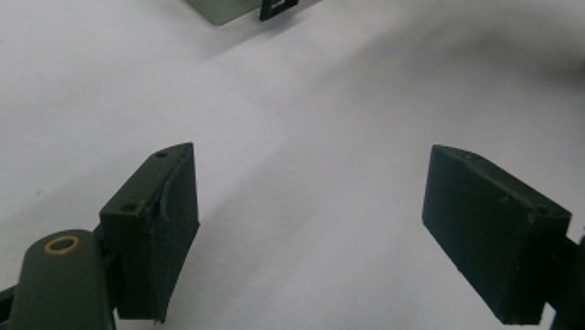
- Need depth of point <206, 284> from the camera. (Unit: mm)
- ~122 mm
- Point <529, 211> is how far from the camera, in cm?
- ~7.1 cm
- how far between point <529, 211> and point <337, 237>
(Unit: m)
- ~0.084 m
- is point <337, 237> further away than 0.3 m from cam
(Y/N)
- N
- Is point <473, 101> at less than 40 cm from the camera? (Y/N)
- Y
